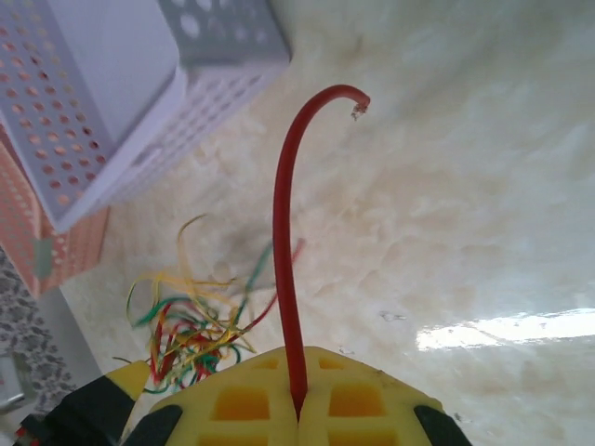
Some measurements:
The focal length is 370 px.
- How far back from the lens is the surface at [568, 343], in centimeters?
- Around 16.6 centimeters
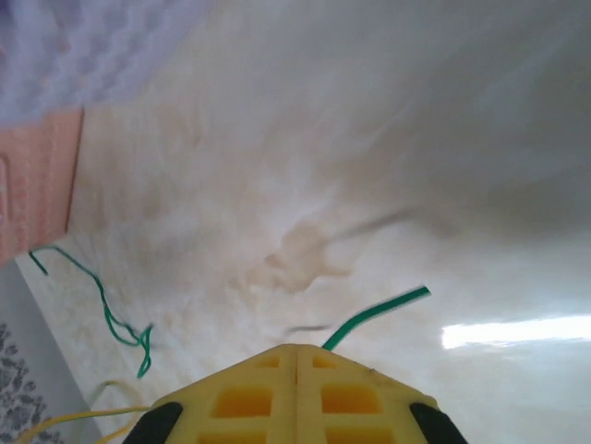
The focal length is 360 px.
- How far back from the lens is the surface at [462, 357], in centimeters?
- Around 12.4 centimeters
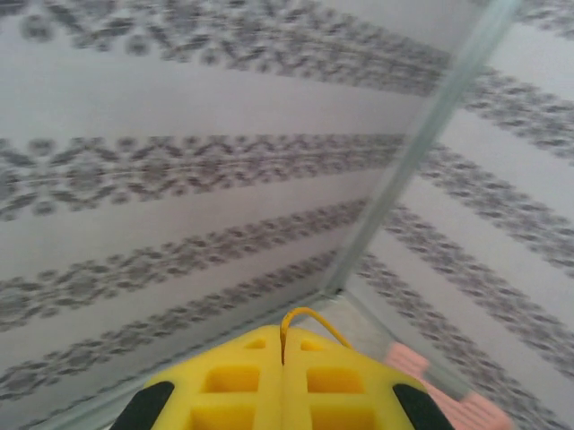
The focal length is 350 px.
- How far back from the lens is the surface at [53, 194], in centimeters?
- Around 27.5 centimeters
